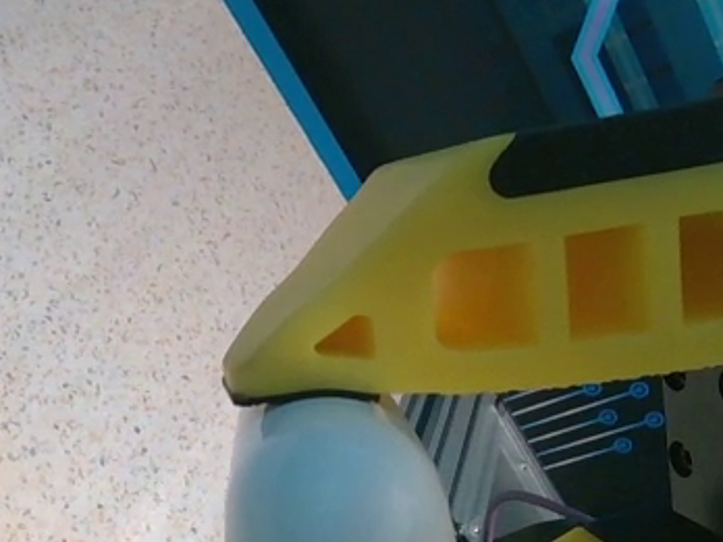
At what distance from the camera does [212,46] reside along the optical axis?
0.59 m

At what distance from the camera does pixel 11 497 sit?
31.4cm

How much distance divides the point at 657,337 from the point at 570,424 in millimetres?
745

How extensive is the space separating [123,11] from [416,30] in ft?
0.82

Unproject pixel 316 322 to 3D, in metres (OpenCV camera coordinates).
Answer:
(-0.005, 0.005, 0.084)

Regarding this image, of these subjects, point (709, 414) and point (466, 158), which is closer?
point (466, 158)

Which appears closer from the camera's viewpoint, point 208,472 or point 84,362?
point 84,362

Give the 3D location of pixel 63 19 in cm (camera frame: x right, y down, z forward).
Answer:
(-16.8, -14.0, 46.3)

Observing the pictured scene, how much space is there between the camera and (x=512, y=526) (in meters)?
0.71

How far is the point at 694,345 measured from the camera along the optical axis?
3.17 inches

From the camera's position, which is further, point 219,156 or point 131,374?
point 219,156

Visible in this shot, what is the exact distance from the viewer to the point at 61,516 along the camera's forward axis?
0.33 m

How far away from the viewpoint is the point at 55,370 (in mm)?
358

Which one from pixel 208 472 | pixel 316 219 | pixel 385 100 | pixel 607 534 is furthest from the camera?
pixel 385 100

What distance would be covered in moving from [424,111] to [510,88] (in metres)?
0.07

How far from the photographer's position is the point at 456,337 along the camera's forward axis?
0.09 meters

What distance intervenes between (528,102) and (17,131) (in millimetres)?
416

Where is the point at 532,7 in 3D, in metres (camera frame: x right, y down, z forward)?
(0.131, -0.201, 0.644)

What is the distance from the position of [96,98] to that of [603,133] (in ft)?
1.40

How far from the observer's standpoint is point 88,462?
0.35 m

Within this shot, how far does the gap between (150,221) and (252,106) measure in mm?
182

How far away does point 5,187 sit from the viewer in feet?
1.24

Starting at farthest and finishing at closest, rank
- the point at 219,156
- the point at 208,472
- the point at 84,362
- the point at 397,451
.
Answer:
the point at 219,156
the point at 208,472
the point at 84,362
the point at 397,451
